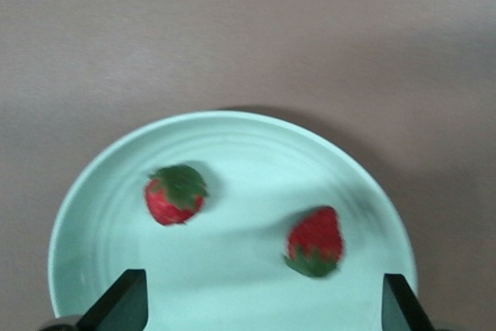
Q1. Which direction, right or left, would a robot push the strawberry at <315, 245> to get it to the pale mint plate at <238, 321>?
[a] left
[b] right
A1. [a]

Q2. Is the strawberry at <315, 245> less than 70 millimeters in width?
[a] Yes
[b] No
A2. [a]

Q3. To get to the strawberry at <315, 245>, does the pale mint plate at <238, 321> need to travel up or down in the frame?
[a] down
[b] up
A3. [b]

